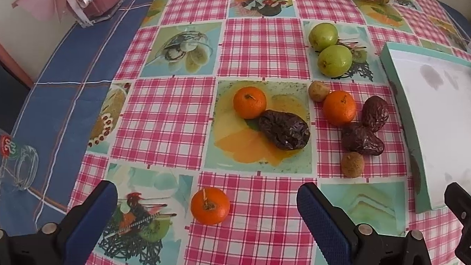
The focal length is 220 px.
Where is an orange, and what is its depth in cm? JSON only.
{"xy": [249, 102], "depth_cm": 22.0}
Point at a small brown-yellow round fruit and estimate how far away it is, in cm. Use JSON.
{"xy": [352, 162], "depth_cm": 16.9}
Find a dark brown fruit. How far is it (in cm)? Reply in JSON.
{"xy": [358, 138], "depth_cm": 17.0}
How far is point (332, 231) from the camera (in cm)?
6.6
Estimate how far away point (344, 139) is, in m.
0.184
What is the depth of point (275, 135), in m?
0.204
